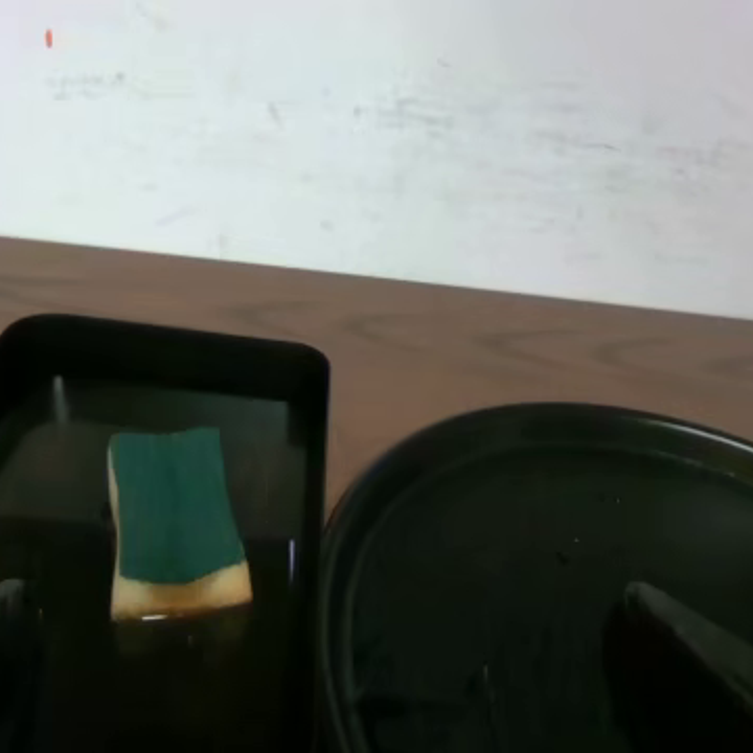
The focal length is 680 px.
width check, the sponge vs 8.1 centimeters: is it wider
Nope.
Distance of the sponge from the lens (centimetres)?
27.0
